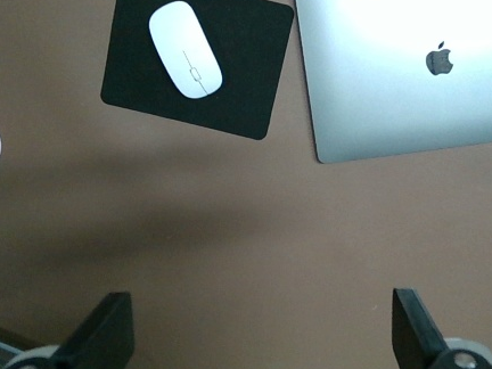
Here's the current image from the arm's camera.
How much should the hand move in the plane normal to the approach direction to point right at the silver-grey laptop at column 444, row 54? It's 18.2 cm right and 12.2 cm up in the gripper's frame.
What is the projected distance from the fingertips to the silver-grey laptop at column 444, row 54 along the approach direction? Approx. 34.7 cm.
